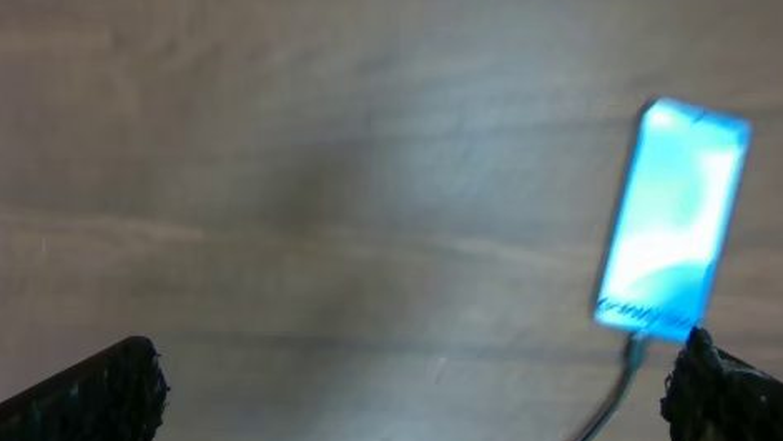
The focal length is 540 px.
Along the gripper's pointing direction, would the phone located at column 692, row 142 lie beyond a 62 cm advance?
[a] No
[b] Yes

[a] No

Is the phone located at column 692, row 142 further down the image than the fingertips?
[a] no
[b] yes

[a] no

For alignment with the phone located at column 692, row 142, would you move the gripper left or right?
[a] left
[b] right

[b] right

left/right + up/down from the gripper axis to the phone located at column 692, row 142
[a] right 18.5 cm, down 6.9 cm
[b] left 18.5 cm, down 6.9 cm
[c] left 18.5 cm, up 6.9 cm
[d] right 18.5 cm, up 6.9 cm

[a] right 18.5 cm, down 6.9 cm

